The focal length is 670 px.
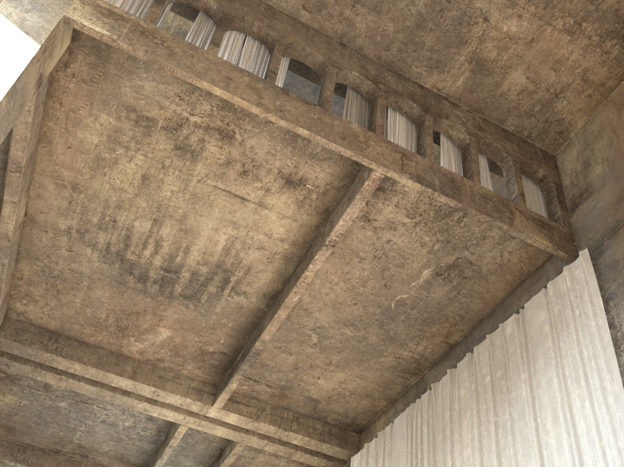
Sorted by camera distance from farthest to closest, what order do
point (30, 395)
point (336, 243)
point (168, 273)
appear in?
point (30, 395) → point (168, 273) → point (336, 243)

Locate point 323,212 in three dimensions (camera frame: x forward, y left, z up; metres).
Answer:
(11.06, -0.18, 0.32)

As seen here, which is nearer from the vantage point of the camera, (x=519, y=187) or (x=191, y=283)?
(x=519, y=187)

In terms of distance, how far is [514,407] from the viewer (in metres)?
10.1

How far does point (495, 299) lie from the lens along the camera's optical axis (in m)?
12.0

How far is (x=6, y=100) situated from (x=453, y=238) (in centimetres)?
684

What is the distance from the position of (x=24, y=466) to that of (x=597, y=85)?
626 inches

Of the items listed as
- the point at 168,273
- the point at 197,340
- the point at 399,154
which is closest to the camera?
the point at 399,154

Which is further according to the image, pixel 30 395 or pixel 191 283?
pixel 30 395

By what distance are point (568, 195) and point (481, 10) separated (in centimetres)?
333

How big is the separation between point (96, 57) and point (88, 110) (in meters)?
0.89

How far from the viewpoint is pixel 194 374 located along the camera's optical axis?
14.4 m

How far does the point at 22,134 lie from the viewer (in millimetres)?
9966

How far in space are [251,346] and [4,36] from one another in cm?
696

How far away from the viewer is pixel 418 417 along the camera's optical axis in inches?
502

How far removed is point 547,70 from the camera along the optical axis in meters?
11.4

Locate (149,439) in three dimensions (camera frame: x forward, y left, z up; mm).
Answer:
(16507, 4117, -5171)

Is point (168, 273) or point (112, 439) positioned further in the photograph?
point (112, 439)

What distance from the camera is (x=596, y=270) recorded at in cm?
990

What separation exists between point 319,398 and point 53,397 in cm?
631

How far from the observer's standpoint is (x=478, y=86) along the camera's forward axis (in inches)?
463

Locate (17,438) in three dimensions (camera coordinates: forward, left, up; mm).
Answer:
(17102, 7641, -5309)

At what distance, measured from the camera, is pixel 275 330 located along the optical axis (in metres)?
12.3
